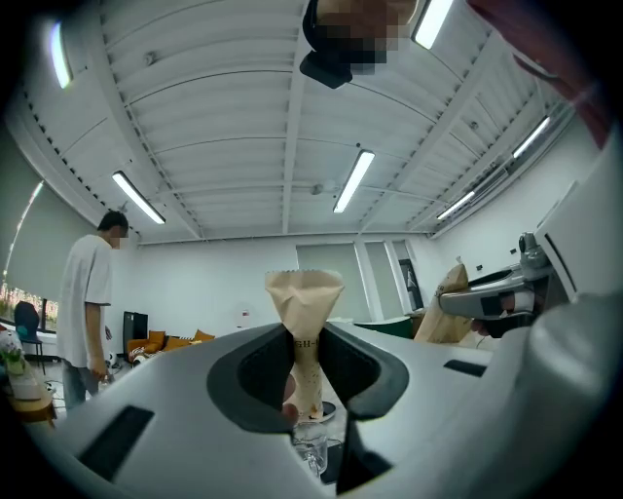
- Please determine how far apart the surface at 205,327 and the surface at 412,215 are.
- 5.48 m.
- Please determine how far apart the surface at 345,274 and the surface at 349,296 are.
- 0.53 m.
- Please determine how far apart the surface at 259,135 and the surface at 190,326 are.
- 3.38 m.
